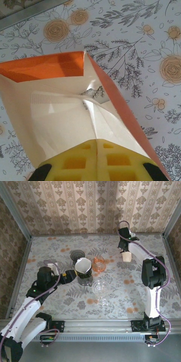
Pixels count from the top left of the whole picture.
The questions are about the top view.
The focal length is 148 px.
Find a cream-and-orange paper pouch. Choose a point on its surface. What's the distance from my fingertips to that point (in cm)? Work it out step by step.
Where the fingertips would meet: at (96, 146), depth ~ 9.3 cm
Cream-and-orange paper pouch: at (59, 113), depth ~ 19.1 cm
Forward = object depth - fingertip depth = 19.1 - 9.3 = 9.8 cm
Right of the fingertips ~ -4.6 cm
Down from the fingertips ~ -0.6 cm
Total distance = sqrt(forward**2 + right**2 + down**2) = sqrt(9.8**2 + (-4.6)**2 + (-0.6)**2) = 10.8 cm
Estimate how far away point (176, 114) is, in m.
0.187
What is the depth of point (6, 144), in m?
0.196
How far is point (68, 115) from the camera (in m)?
0.190
